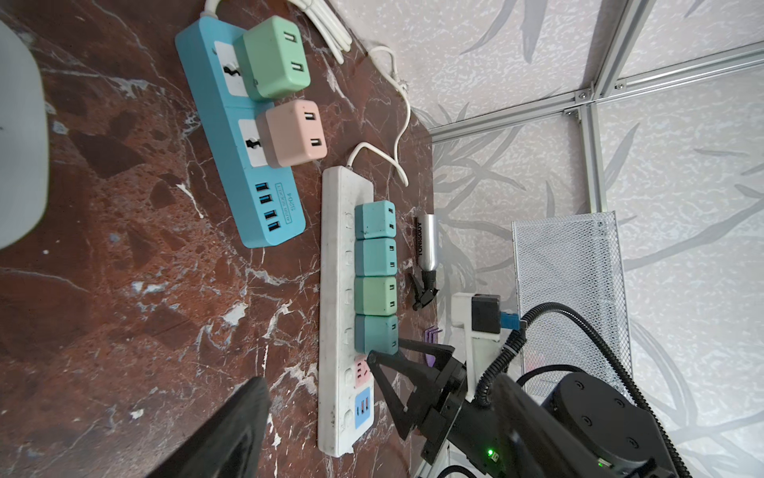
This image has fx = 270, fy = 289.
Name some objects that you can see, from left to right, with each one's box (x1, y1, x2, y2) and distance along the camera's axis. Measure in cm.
1. blue power strip: [175, 17, 306, 248]; 22.4 cm
2. green charger: [234, 16, 310, 101]; 19.0 cm
3. pink charger: [256, 100, 327, 168]; 20.3 cm
4. white cable: [288, 0, 352, 64]; 33.4 cm
5. white power strip: [318, 166, 374, 457]; 29.9 cm
6. green charger: [355, 276, 397, 316]; 31.3 cm
7. silver bottle: [416, 213, 438, 272]; 58.4 cm
8. white metal mesh panel: [513, 212, 631, 397]; 56.6 cm

